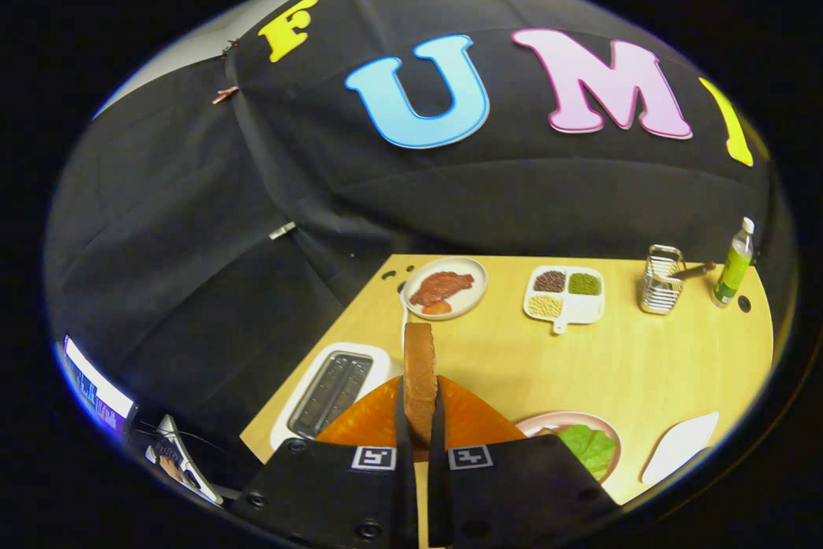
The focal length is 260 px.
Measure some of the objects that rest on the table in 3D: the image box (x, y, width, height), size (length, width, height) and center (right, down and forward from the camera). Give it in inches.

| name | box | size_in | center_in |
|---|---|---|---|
| white divided tray | [522, 265, 83, 69] | [7.2, 4.4, 0.8] | [11.8, 3.1, 17.3] |

